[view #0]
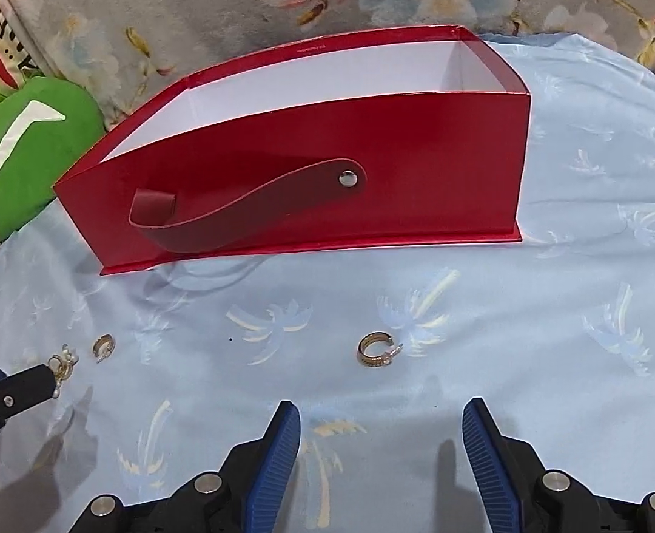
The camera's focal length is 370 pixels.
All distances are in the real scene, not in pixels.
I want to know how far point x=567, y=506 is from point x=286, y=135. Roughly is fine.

~8 in

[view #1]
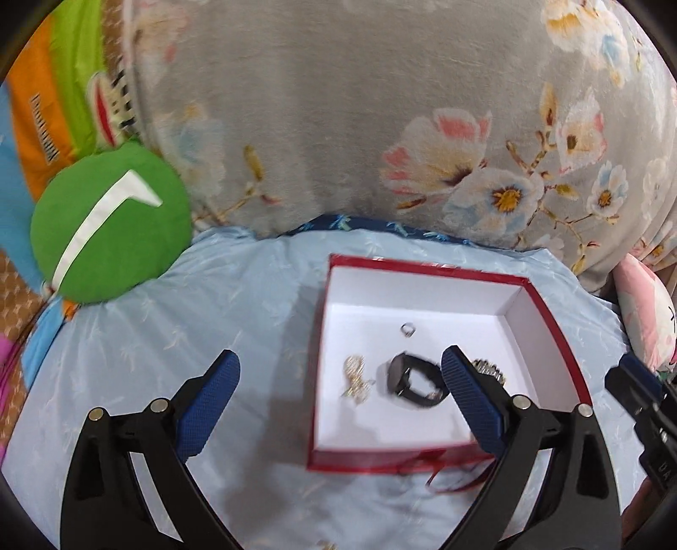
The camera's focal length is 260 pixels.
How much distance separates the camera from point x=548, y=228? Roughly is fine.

~18 in

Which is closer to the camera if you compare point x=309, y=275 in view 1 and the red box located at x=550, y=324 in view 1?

the red box located at x=550, y=324 in view 1

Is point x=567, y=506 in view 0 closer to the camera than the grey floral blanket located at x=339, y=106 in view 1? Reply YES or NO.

YES

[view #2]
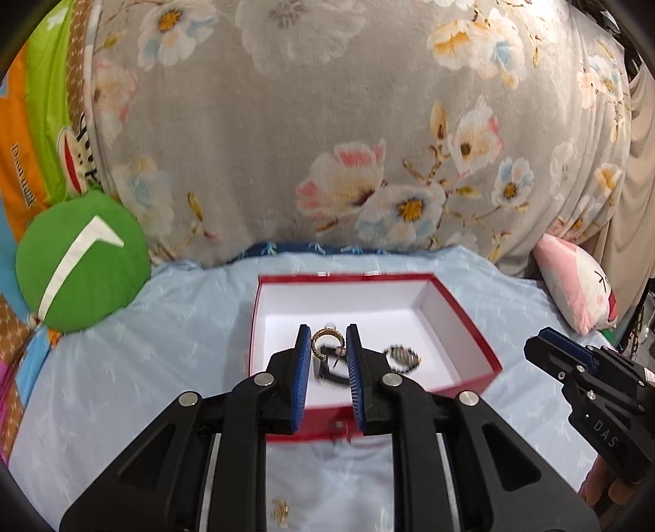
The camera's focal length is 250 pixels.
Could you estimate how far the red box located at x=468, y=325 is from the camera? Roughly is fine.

~14 in

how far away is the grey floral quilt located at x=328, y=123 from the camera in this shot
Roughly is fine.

~16 in

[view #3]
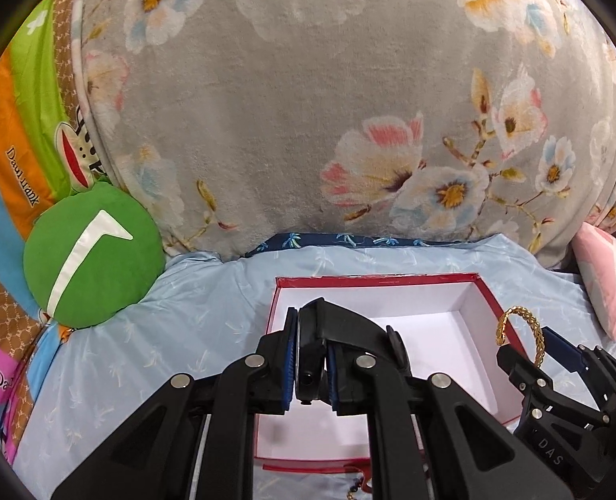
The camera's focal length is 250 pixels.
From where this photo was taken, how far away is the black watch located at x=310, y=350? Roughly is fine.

~4 in

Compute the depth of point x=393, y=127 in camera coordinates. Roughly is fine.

~13 in

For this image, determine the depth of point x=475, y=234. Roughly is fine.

~19 in

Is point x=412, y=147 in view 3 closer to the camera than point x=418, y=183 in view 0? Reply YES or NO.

NO

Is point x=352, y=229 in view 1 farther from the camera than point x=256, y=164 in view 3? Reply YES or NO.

YES

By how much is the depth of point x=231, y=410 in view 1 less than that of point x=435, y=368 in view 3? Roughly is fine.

2 in

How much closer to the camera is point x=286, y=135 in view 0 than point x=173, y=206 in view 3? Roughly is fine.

10 in

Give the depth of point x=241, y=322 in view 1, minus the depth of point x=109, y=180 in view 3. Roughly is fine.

-3 in

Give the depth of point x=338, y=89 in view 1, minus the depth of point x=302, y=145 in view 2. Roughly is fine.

-5 in

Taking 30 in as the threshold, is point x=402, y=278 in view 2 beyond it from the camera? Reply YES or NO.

NO

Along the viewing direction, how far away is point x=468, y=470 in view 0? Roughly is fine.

~5 in

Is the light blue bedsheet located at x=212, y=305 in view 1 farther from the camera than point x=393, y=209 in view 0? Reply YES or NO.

YES

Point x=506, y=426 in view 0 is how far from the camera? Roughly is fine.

~5 in

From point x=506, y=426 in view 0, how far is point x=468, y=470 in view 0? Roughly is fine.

~1 in

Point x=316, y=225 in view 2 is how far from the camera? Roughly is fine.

~22 in

